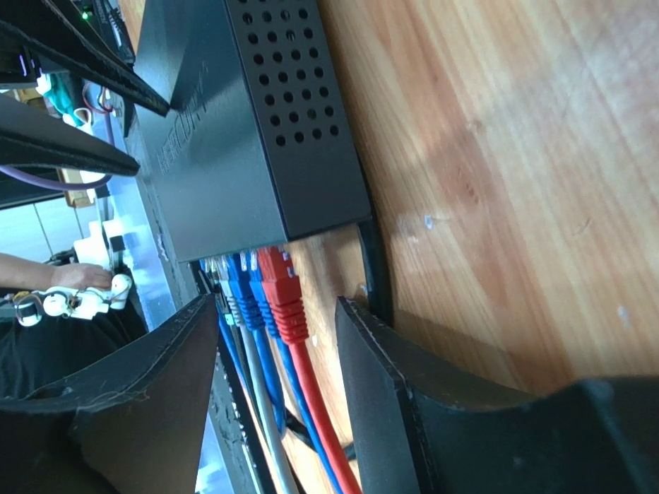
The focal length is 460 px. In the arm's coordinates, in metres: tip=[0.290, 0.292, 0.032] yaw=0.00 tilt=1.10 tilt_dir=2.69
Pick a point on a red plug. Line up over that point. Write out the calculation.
Red plug: pixel (282, 278)
Spot straight below the gripper: (280, 305)
Offset right in the image ≈ -0.002 m
Offset up in the image ≈ 0.009 m
Image right, in the arm's axes = (cos(yaw), sin(yaw)) = (cos(0.00), sin(0.00)) = (1.000, 0.000)
Image up, in the arm's axes = (-sin(yaw), cos(yaw)) = (0.000, 1.000)
Move = offset right × image right + offset up × image up = -0.002 × (1.000, 0.000) + 0.009 × (0.000, 1.000) = (-0.002, 0.009) m
New position = tip + move = (0.290, 0.292) + (-0.002, 0.009) = (0.288, 0.301) m
Length of the move = √((-0.002)² + 0.009²) = 0.009 m
Lined up before moving (within 0.02 m)? 0.009 < 0.02, so yes
